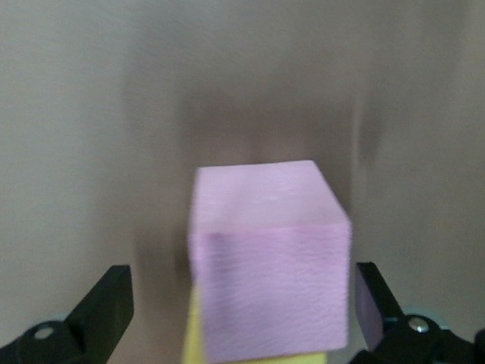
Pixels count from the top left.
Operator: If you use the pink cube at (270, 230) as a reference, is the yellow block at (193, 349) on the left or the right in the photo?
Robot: left
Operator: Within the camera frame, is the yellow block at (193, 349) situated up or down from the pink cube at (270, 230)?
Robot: down
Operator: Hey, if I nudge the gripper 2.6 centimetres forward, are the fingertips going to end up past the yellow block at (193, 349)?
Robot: yes
